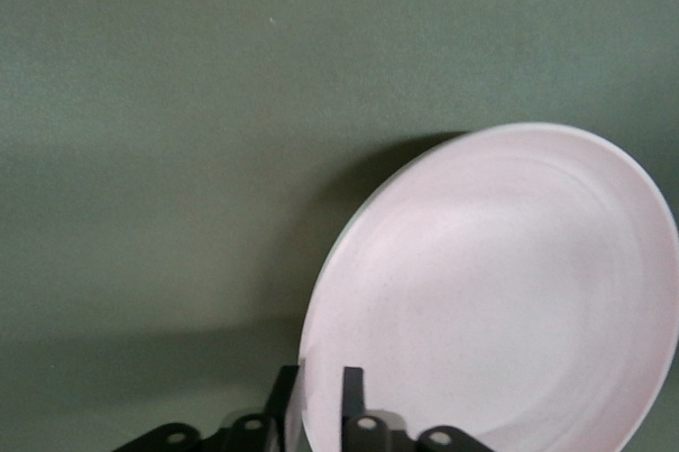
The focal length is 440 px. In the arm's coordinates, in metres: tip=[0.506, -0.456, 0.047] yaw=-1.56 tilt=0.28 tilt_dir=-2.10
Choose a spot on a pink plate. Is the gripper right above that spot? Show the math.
Pink plate: at (499, 291)
Where the gripper would land: (314, 390)
Offset right in the picture ≈ 0.095 m
Offset up in the picture ≈ 0.027 m
Picture right, in the arm's axes = (cos(yaw), sin(yaw)) = (cos(-1.56), sin(-1.56)) = (0.011, -1.000)
Picture up, in the arm's axes = (-sin(yaw), cos(yaw)) = (1.000, 0.011)
Move = offset right × picture right + offset up × picture up = 0.095 × (0.011, -1.000) + 0.027 × (1.000, 0.011) = (0.028, -0.095) m
New position = tip + move = (0.506, -0.456) + (0.028, -0.095) = (0.534, -0.551) m
Distance to move = √(0.028² + (-0.095)²) = 0.099 m
Lined up (within 0.02 m)? 0.099 ≥ 0.02, so no
